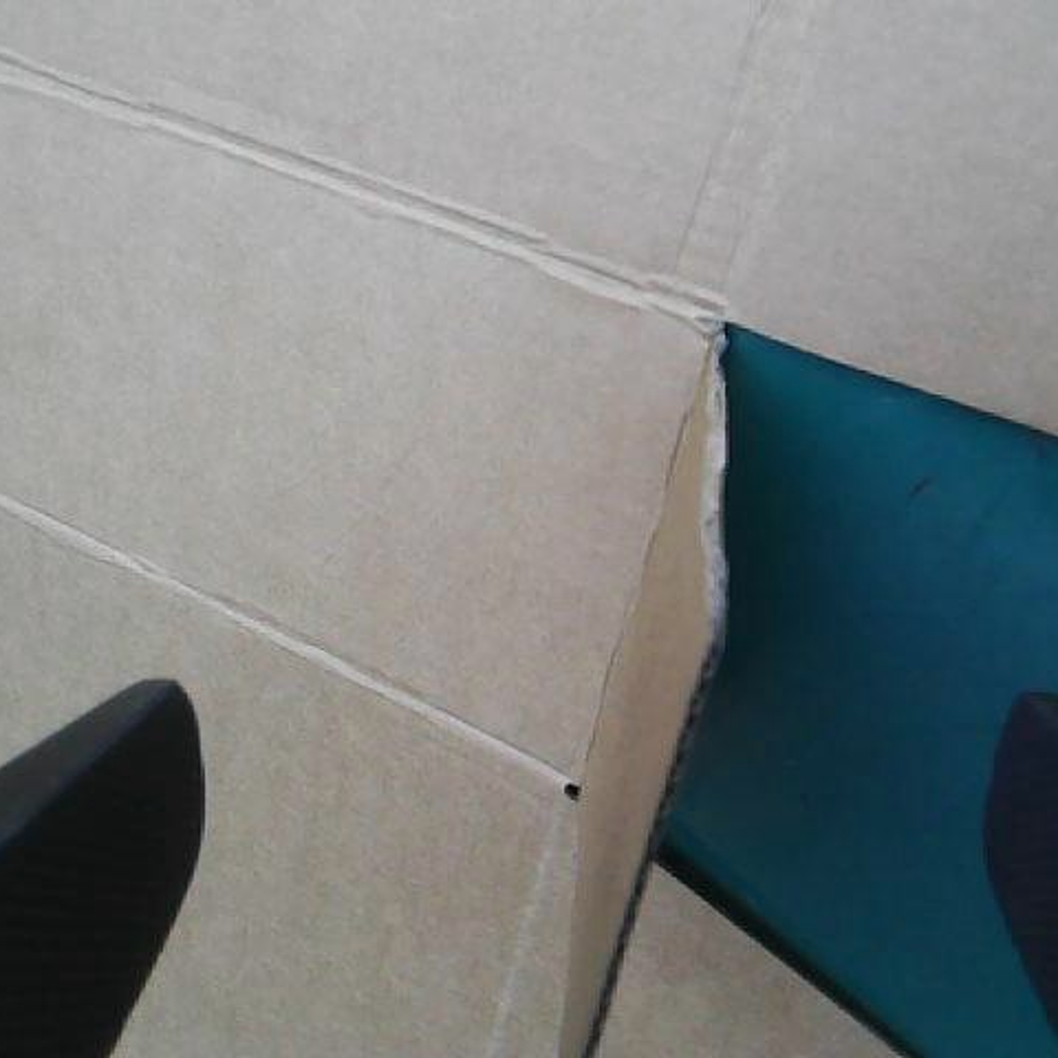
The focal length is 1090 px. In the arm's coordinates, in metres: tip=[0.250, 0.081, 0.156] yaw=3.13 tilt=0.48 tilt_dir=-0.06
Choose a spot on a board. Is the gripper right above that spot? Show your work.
Board: at (322, 331)
Where the gripper would land: (798, 539)
Error right in the image ≈ -0.098 m
Error up in the image ≈ 0.025 m
Image right, in the arm's axes = (cos(yaw), sin(yaw)) = (cos(3.13), sin(3.13)) = (-1.000, 0.012)
Image up, in the arm's axes = (-sin(yaw), cos(yaw)) = (-0.012, -1.000)
Move = error right × image right + error up × image up = -0.098 × (-1.000, 0.012) + 0.025 × (-0.012, -1.000) = (0.098, -0.026) m
Goal = tip + move = (0.250, 0.081) + (0.098, -0.026) = (0.348, 0.055) m
Length of the move = √(0.098² + (-0.026)²) = 0.101 m
Lined up (within 0.02 m)? 0.101 ≥ 0.02, so no
